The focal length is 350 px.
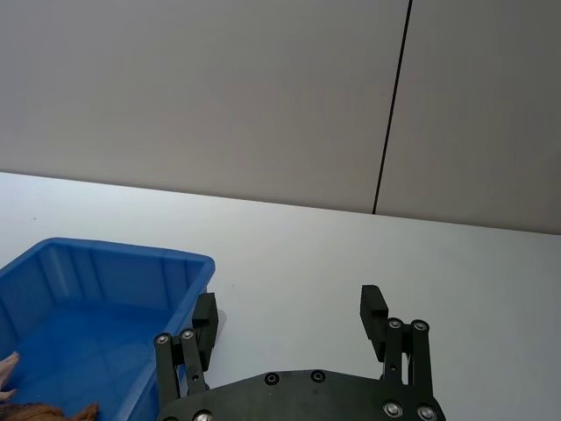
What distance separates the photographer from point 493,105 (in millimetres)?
466

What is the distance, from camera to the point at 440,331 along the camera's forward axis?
1.145 feet

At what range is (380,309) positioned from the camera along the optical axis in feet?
0.495

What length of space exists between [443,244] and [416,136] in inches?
6.37

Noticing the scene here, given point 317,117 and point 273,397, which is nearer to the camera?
point 273,397

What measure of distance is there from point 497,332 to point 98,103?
64.5 centimetres

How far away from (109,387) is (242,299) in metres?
0.149

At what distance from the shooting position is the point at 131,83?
1.791ft

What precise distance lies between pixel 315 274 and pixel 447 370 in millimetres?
172

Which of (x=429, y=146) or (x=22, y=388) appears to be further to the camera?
(x=429, y=146)

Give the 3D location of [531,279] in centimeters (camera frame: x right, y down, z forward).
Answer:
(31.7, 8.6, 43.0)

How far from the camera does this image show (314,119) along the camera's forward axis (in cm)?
52.4

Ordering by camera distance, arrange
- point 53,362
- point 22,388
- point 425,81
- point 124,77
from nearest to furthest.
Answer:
point 22,388, point 53,362, point 425,81, point 124,77

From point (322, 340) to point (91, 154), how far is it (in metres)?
0.529

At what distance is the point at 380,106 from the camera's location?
496 mm

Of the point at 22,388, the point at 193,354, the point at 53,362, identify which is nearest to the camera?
the point at 193,354

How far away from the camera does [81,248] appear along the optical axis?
33.5cm

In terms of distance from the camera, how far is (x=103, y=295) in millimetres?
357

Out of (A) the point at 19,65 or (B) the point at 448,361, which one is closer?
(B) the point at 448,361

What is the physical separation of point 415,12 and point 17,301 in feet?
1.780

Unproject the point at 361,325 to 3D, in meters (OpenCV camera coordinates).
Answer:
(0.085, 0.118, 0.353)

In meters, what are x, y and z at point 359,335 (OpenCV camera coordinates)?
(0.080, 0.124, 0.342)

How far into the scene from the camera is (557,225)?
0.525m
